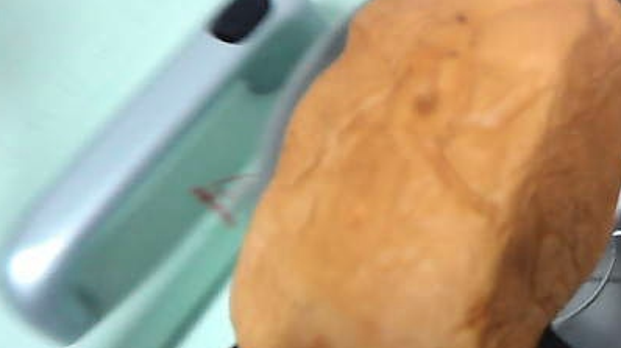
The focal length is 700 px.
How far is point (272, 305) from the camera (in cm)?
9.4
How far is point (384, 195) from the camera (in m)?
0.088
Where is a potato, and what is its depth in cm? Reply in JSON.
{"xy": [442, 217], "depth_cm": 8.4}
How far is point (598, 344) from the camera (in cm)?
22.8
